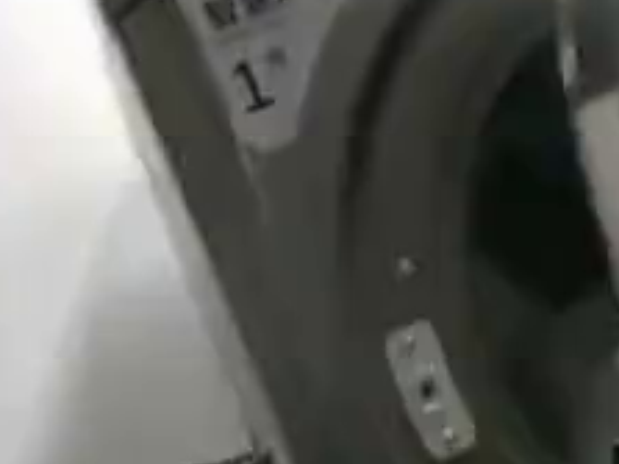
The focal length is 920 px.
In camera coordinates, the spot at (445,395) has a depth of 58 cm.
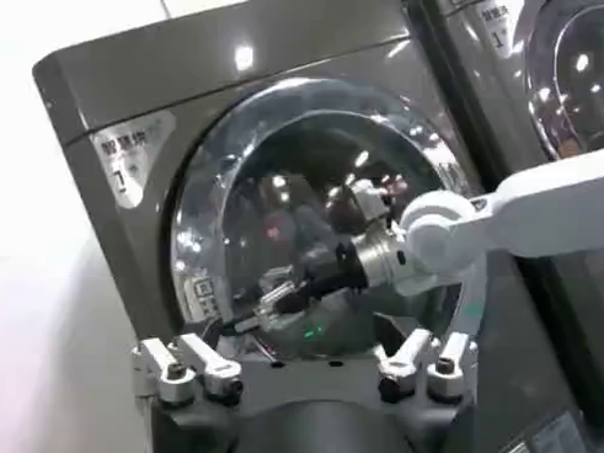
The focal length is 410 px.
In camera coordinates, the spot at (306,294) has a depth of 48 cm.
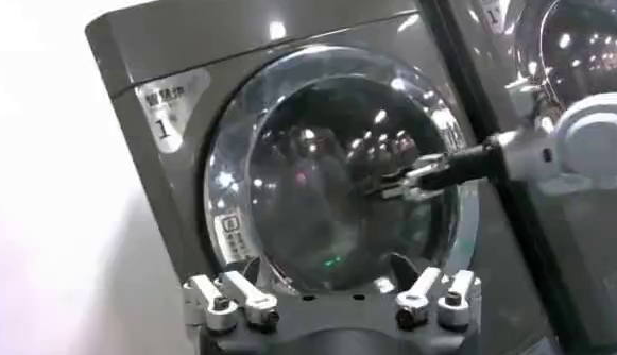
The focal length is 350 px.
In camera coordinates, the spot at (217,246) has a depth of 57 cm.
